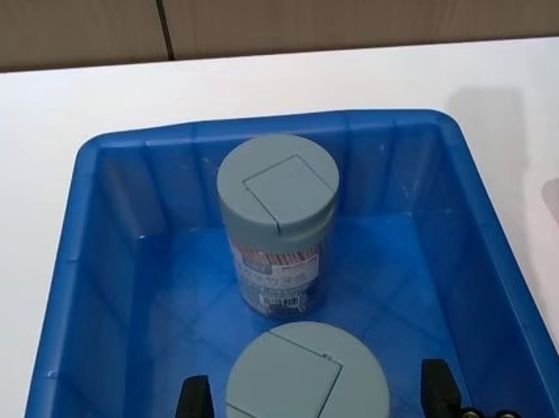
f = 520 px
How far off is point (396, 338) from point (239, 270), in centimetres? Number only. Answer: 8.4
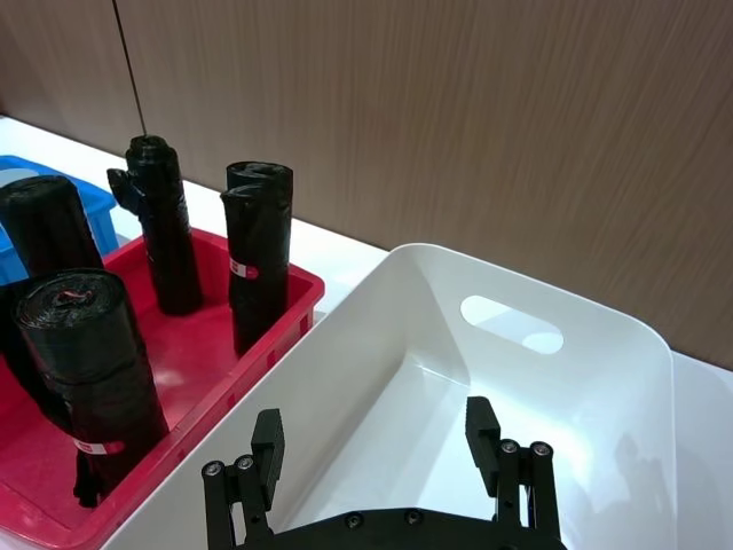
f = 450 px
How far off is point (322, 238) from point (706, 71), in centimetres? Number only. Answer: 39.0
